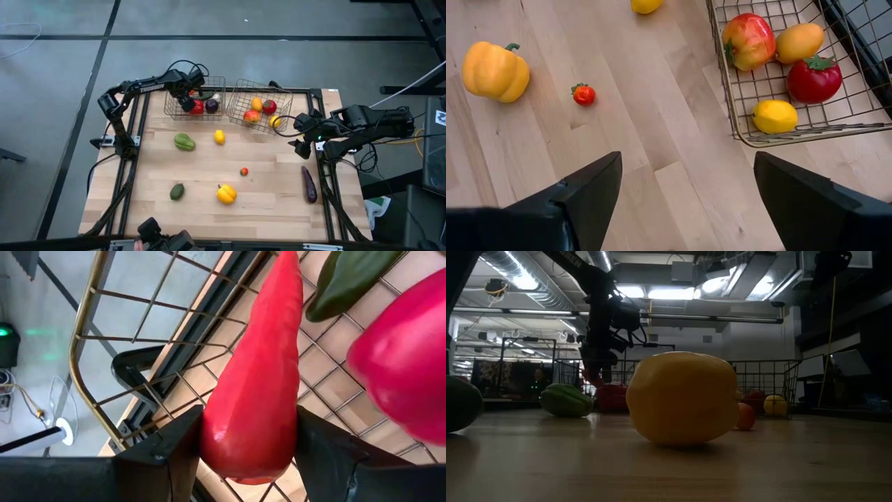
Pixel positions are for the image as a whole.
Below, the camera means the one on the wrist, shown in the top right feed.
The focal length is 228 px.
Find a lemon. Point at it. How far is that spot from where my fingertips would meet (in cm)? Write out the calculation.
Where the fingertips would meet: pixel (690, 163), depth ≈ 10.9 cm
Lemon: pixel (774, 116), depth ≈ 32.2 cm
Ahead = object depth - fingertip depth = 32.2 - 10.9 = 21.3 cm
Right of the fingertips ≈ 14.0 cm
Down from the fingertips ≈ -3.0 cm
Total distance = sqrt(ahead^2 + right^2 + down^2) = sqrt(21.3^2 + 14.0^2 + (-3.0)^2) = 25.7 cm
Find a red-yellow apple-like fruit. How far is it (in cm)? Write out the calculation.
Location: (748, 42)
Opposite edges: (736, 17), (763, 65)
Size in the image = sqrt((763 - 736)^2 + (65 - 17)^2) = 55 px
Real size ≈ 8.0 cm
Distance from the camera = focal length * real size / size in the image = 228 * 8.0 / 55 = 33.2 cm
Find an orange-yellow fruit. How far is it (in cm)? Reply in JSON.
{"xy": [799, 42], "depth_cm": 33.7}
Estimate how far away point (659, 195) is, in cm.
34.8
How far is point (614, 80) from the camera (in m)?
0.379
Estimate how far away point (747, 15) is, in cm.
32.7
